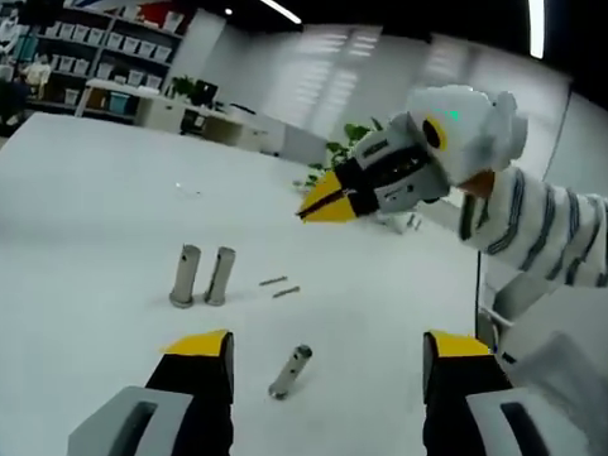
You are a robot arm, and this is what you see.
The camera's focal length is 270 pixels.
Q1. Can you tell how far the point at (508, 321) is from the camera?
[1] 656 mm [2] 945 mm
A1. [2] 945 mm

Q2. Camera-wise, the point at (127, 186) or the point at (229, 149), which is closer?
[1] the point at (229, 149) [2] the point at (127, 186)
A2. [2] the point at (127, 186)

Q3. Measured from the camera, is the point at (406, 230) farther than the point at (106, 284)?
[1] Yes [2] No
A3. [1] Yes

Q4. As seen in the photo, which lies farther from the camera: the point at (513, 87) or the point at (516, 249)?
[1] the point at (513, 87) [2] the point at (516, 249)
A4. [1] the point at (513, 87)

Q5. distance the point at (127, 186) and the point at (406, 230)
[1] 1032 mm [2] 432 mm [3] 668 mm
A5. [1] 1032 mm

